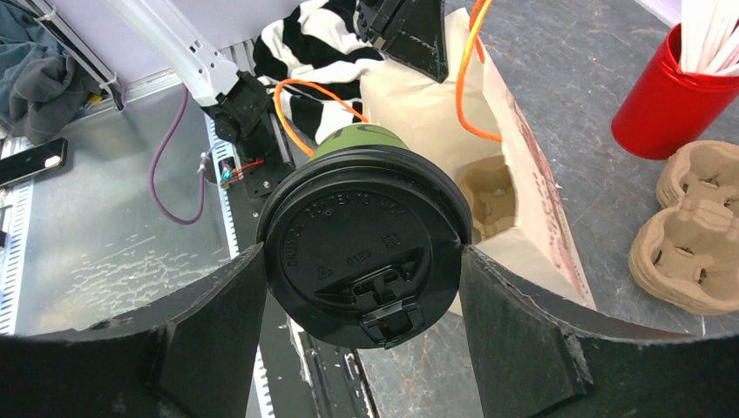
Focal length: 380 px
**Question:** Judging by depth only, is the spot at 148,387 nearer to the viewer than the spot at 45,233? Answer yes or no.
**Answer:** Yes.

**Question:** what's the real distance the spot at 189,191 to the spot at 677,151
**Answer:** 0.713m.

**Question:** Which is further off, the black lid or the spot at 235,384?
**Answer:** The black lid.

